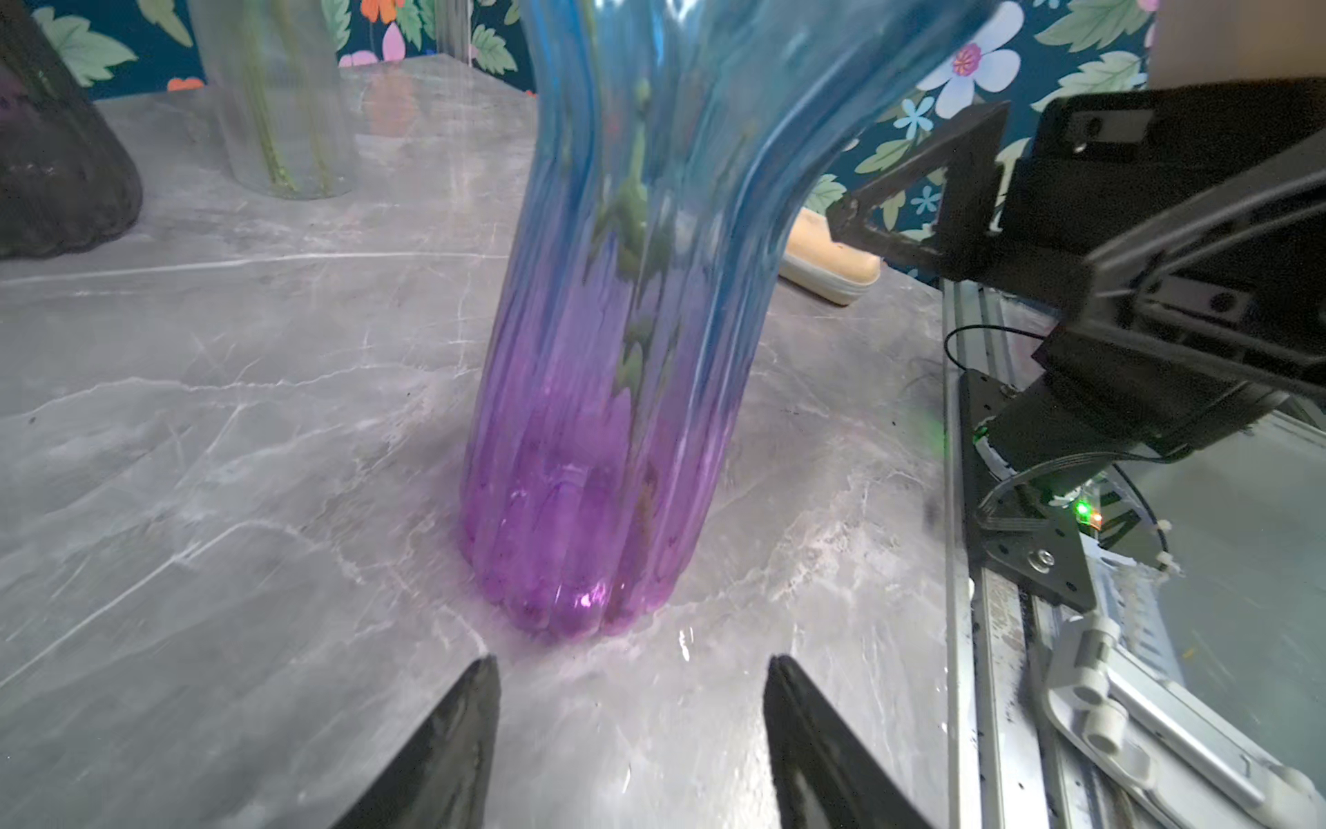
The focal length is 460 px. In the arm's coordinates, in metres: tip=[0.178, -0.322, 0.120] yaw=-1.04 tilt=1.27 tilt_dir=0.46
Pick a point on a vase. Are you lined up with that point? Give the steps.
Vase: pixel (264, 41)
Going straight down, the gripper lands at: (570, 792)
Gap right in the picture: about -0.240 m
Gap up in the picture: about 0.345 m
Picture right, in the arm's axes = (cos(yaw), sin(yaw)) = (cos(-1.04), sin(-1.04)) = (0.506, -0.862)
Picture up, in the arm's axes = (-sin(yaw), cos(yaw)) = (0.862, 0.506)
Move = gap right * picture right + gap up * picture up = -0.240 * (0.506, -0.862) + 0.345 * (0.862, 0.506) = (0.176, 0.381) m
Goal = tip + move = (0.178, -0.322) + (0.176, 0.381) = (0.354, 0.059) m
Distance to move = sqrt(0.176^2 + 0.381^2) = 0.420 m
Lined up (within 0.02 m)? 0.420 >= 0.02, so no
